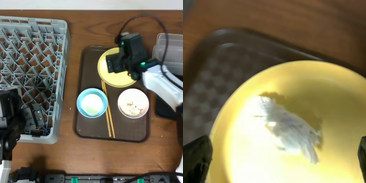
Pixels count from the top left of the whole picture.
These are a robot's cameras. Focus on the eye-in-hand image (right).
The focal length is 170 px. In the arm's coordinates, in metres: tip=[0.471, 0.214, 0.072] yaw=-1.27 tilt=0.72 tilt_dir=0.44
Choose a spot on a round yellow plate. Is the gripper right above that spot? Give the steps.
Round yellow plate: at (350, 117)
Spot straight below the gripper: (291, 146)
Error right in the image ≈ 0.059 m
Error up in the image ≈ 0.028 m
Image right, in the arm's axes = (cos(yaw), sin(yaw)) = (cos(-1.27), sin(-1.27)) = (0.296, -0.955)
Image up, in the arm's axes = (-sin(yaw), cos(yaw)) = (0.955, 0.296)
Move = error right · image right + error up · image up = 0.059 · (0.296, -0.955) + 0.028 · (0.955, 0.296) = (0.044, -0.048) m
New position = tip + move = (0.471, 0.214) + (0.044, -0.048) = (0.515, 0.166) m
Length of the move = √(0.044² + (-0.048)²) = 0.065 m
Lined up (within 0.02 m)? 0.065 ≥ 0.02, so no
